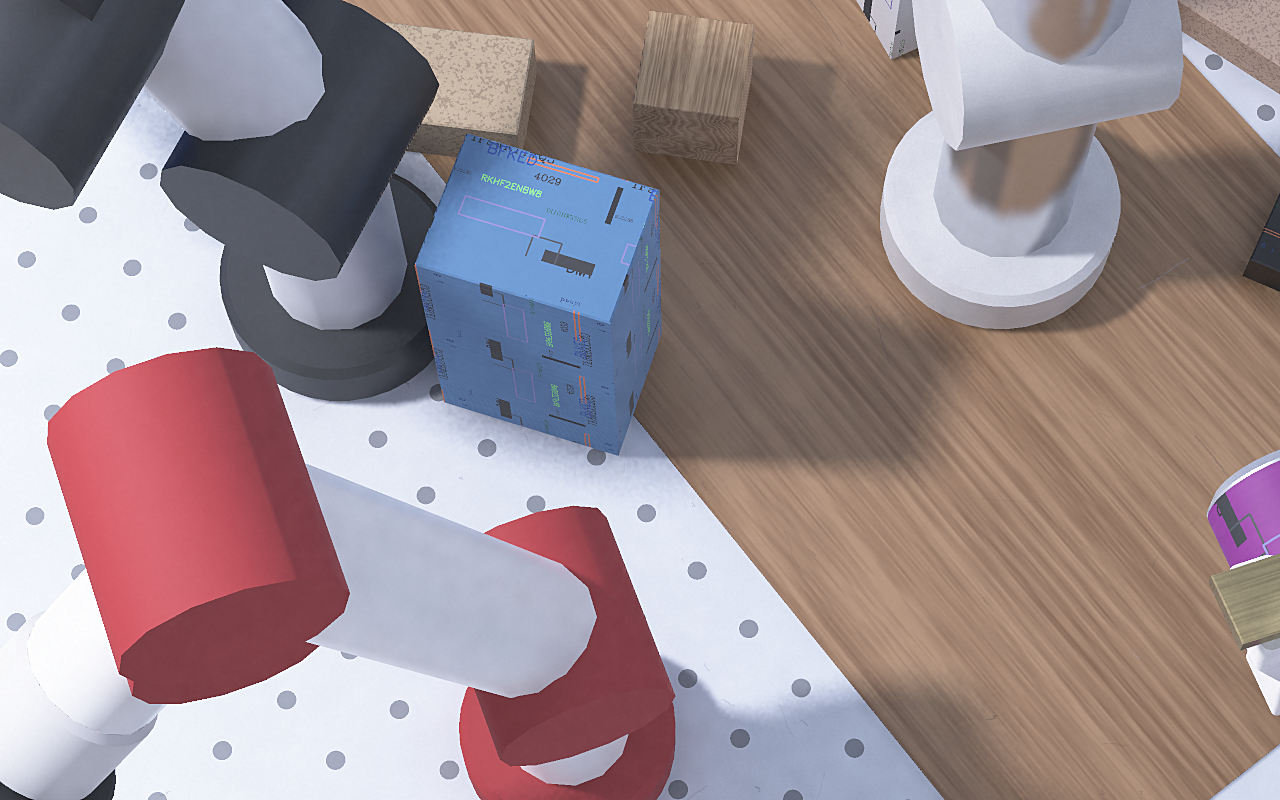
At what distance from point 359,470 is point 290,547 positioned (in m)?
0.492

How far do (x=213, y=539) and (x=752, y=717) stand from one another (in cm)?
49.8

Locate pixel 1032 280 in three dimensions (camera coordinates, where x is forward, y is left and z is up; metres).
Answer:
(1.323, -0.184, 0.056)

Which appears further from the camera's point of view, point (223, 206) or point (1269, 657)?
point (223, 206)

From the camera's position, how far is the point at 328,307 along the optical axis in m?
1.296

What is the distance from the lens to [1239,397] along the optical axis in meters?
1.338

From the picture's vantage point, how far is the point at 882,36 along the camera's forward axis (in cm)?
140.1

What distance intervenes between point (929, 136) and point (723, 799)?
1.086ft

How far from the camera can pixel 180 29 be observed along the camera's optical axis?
1.108m

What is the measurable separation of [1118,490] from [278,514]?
0.581m

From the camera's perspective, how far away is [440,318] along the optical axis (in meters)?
1.240

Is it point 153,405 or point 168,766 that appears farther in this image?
point 168,766

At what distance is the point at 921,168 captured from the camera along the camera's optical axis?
4.411ft

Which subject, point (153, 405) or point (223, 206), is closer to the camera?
point (153, 405)

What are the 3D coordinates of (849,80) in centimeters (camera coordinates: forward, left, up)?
(140.1, -10.4, 15.8)

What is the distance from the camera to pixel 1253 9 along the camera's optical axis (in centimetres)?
138.5

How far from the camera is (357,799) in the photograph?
4.183 ft
